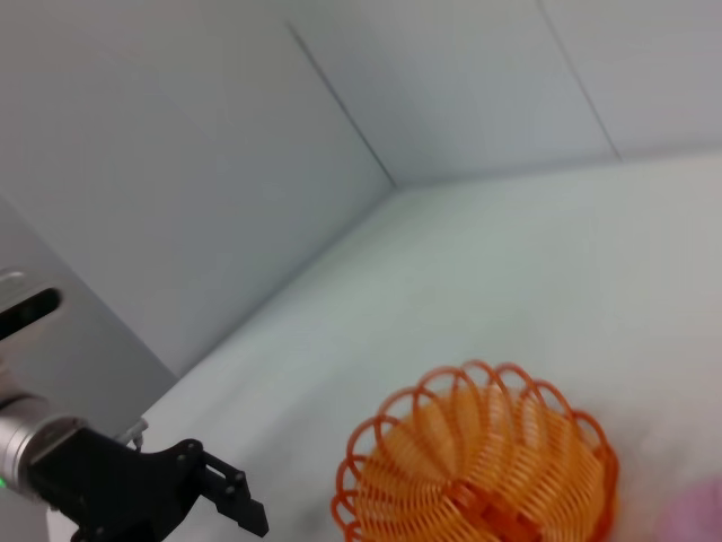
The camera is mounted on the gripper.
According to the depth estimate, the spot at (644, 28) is 49.9 centimetres from the camera.
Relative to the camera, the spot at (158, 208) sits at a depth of 82.8 centimetres.
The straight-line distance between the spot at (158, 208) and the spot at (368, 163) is 29.0 centimetres.
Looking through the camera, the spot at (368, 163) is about 94.7 centimetres away.
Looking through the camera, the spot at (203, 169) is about 84.9 centimetres away.
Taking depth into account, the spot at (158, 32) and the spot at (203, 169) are 16.7 centimetres apart.
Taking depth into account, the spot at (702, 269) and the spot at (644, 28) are 20.1 centimetres apart.
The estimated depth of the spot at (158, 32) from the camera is 81.6 centimetres.
